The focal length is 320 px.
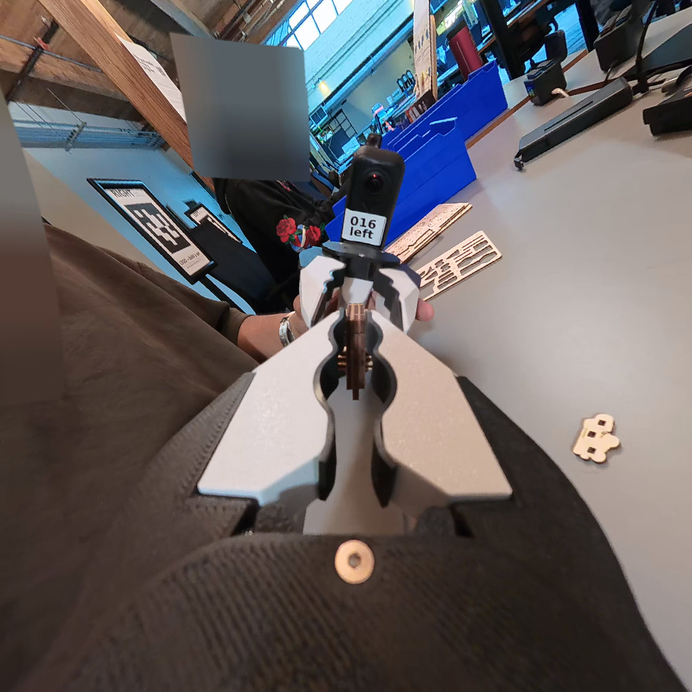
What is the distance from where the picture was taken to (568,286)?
24.1 cm

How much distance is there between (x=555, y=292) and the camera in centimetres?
24.5

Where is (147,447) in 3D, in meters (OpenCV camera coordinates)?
(-0.144, 0.073, 0.242)

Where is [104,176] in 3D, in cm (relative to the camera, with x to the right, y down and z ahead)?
(-288.5, -205.2, 391.9)

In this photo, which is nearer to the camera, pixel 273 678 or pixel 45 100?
pixel 273 678

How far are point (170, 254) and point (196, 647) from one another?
97.9 cm

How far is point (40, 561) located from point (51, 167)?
4749mm

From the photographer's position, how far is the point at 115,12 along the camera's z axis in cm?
328.2

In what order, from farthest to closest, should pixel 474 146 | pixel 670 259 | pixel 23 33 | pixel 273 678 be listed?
pixel 23 33 → pixel 474 146 → pixel 670 259 → pixel 273 678

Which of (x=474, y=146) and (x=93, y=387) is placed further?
(x=474, y=146)

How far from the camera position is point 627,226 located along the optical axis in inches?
9.60

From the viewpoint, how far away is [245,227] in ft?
3.63

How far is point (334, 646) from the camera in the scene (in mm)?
43

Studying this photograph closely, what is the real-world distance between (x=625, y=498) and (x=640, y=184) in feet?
0.91

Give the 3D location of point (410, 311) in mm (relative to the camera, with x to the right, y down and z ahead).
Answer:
(42, -23, 201)

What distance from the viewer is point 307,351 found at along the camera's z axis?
10.4cm

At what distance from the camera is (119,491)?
21.5 cm

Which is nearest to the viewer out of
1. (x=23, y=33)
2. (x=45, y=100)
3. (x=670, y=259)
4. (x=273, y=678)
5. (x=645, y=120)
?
(x=273, y=678)

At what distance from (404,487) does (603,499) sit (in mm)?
131

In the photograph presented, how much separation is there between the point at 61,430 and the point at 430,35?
1329 mm

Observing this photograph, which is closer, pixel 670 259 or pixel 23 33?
pixel 670 259

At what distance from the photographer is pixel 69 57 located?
133.68 inches

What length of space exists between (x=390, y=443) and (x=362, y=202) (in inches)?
10.19
